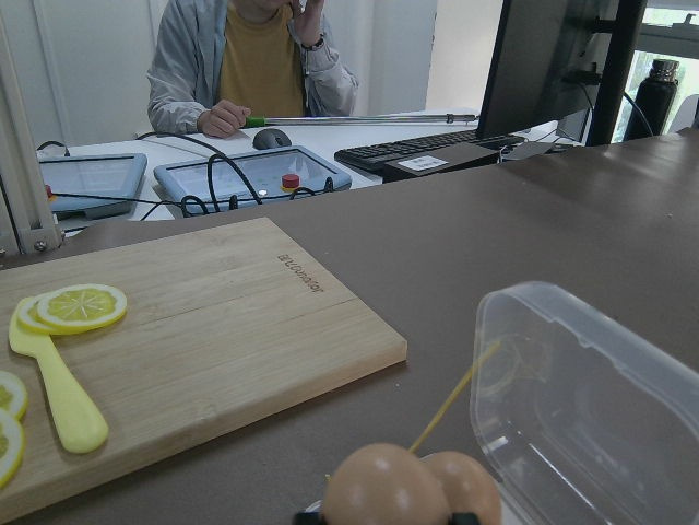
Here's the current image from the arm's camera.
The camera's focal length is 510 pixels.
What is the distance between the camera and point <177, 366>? 32.0 centimetres.
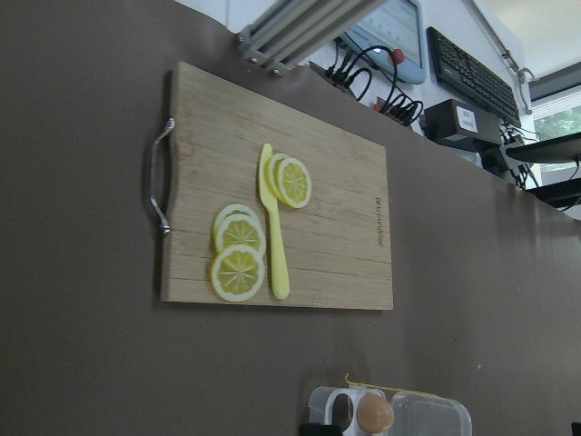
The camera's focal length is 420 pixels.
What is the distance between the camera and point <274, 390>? 45.0 centimetres.
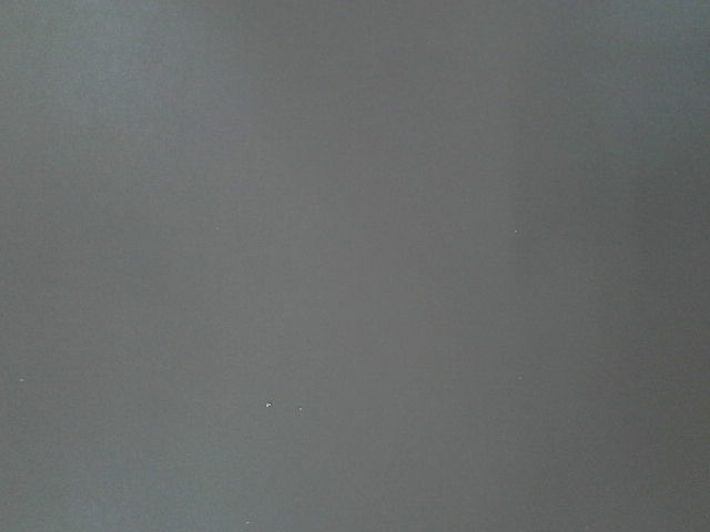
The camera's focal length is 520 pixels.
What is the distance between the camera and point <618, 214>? 34.7 centimetres.
